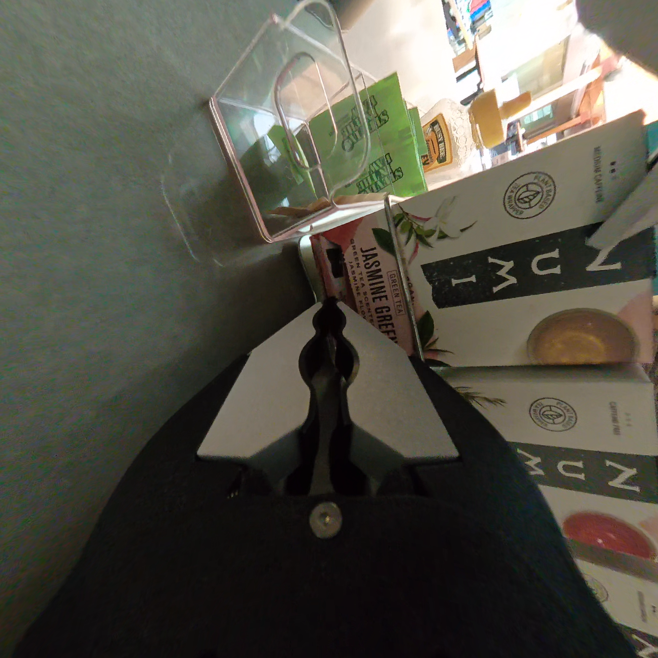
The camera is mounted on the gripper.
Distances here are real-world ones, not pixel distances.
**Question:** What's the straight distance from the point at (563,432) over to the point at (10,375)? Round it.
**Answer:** approx. 0.20 metres

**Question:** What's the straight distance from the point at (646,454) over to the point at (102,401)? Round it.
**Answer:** approx. 0.20 metres

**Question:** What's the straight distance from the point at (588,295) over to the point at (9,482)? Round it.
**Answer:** approx. 0.19 metres

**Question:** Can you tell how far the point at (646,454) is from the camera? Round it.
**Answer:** approx. 0.10 metres

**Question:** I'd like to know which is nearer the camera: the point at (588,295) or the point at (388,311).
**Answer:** the point at (588,295)

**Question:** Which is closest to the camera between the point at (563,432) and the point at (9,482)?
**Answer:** the point at (9,482)

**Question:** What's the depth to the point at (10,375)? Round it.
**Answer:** approx. 0.08 metres

